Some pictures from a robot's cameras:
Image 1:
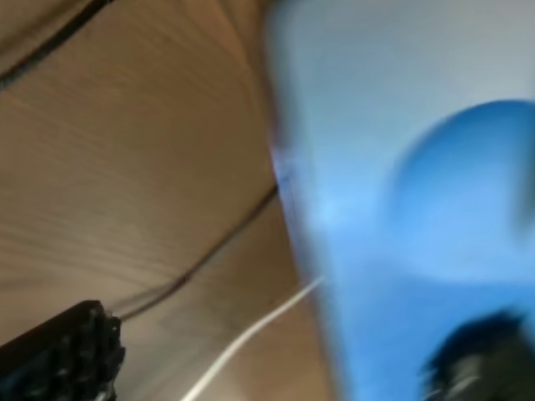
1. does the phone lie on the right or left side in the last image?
right
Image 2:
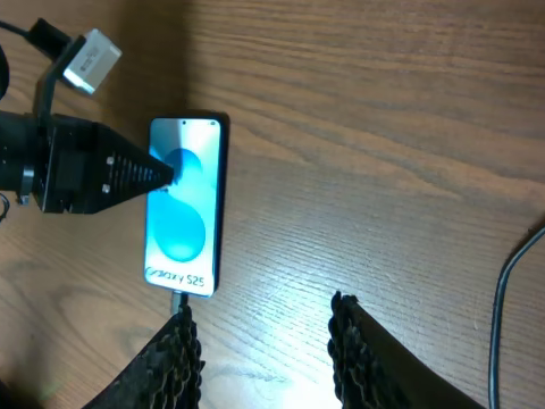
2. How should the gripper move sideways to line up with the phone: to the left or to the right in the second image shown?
left
